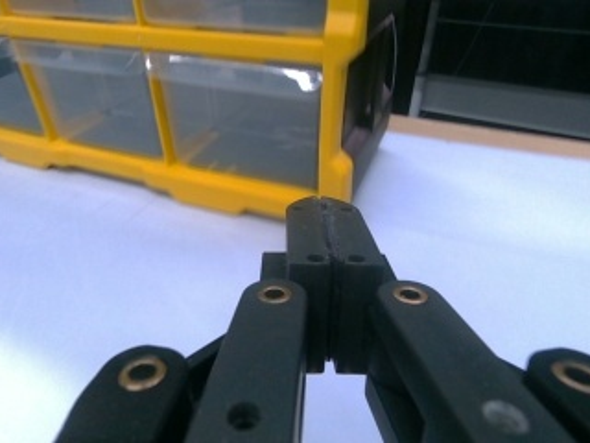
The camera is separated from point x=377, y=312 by 0.075 m.
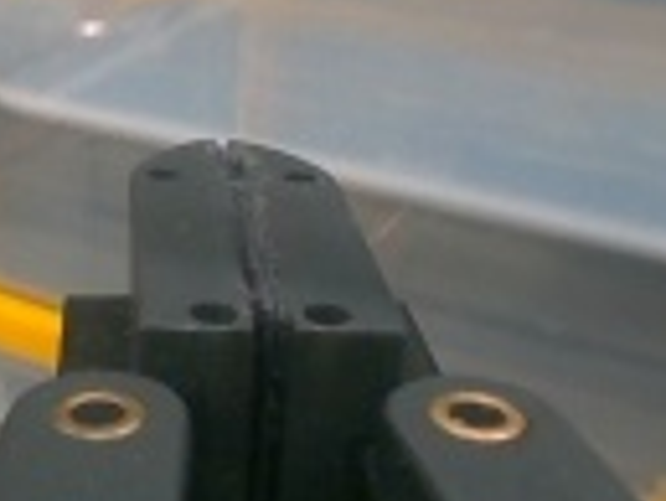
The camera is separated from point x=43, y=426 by 0.071 m.
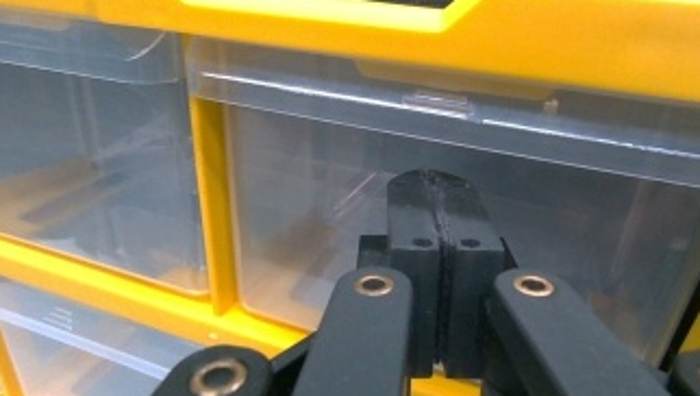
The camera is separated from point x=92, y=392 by 0.204 m.
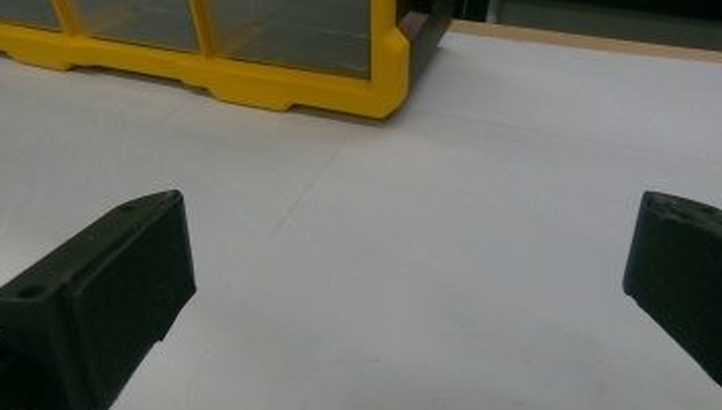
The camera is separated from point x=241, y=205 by 0.221 m.
